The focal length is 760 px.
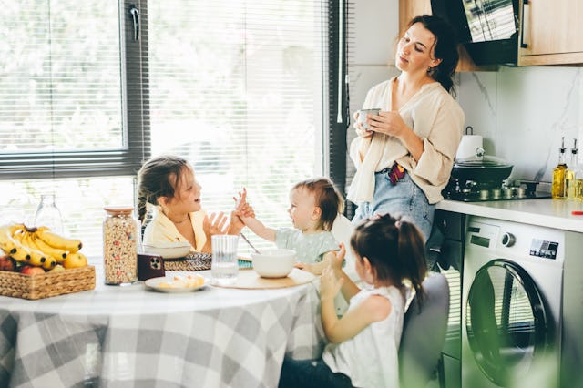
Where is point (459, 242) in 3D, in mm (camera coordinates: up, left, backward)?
(-203, -699, -3148)

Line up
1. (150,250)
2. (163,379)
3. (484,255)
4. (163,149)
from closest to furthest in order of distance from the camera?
(163,379)
(150,250)
(484,255)
(163,149)

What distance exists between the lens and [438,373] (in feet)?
7.89

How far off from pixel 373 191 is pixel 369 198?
0.03 metres

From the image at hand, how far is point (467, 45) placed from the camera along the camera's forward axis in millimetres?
3455

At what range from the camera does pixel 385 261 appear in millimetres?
2129

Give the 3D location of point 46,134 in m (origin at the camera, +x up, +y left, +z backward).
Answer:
(0.27, 1.09, -3.37)

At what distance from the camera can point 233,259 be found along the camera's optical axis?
2.14 metres

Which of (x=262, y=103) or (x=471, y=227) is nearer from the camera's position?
(x=471, y=227)

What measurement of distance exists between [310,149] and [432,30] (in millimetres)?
981

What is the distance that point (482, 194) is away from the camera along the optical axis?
3133mm

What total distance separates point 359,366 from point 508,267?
3.12 feet

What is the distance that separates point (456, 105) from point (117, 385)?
189 cm

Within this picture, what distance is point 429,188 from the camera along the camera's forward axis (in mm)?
3111

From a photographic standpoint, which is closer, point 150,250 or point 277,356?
point 277,356

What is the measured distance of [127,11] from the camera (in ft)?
11.3

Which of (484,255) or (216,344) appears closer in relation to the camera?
(216,344)

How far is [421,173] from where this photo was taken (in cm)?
303

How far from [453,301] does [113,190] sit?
1.61 meters

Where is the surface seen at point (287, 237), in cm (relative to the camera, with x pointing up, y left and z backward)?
(-16, 2, -281)

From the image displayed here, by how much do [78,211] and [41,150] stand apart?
0.32 m

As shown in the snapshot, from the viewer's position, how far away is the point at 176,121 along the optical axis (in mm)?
3580

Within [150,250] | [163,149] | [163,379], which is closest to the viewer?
[163,379]
